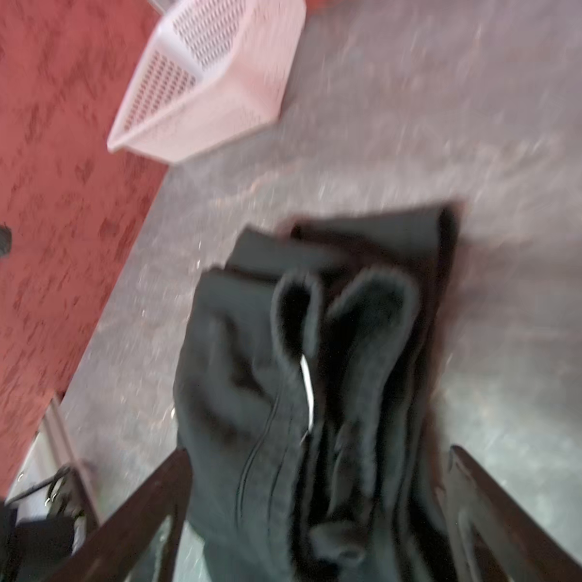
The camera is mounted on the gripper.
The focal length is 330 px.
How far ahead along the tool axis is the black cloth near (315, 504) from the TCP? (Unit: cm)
Close to 4.6 centimetres.
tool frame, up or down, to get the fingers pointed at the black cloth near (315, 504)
It's down.
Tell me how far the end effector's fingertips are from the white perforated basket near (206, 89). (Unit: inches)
That's about 15.4 inches.
